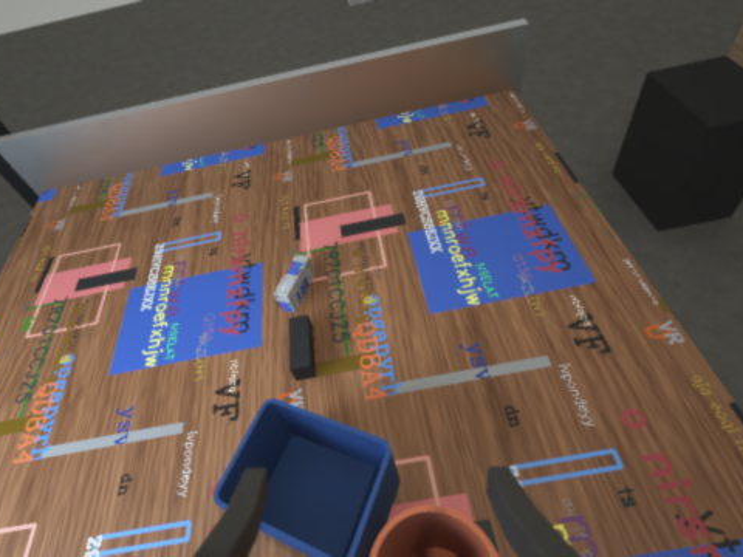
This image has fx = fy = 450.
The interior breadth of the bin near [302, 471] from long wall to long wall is 8.1 centimetres.
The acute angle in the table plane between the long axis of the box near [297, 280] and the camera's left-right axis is 71°.
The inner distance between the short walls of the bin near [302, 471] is 10.8 centimetres.
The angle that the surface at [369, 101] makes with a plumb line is 0°.
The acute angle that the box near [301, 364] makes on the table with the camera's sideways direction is 82°.
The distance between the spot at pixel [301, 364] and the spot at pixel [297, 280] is 10.9 centimetres.
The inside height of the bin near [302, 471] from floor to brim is 7.8 centimetres.
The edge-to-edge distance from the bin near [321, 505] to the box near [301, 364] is 5.6 centimetres.
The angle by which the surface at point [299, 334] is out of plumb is 89°.
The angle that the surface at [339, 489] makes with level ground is 0°.
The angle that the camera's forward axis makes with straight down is 40°.
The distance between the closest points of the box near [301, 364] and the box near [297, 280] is 2.5 centimetres.
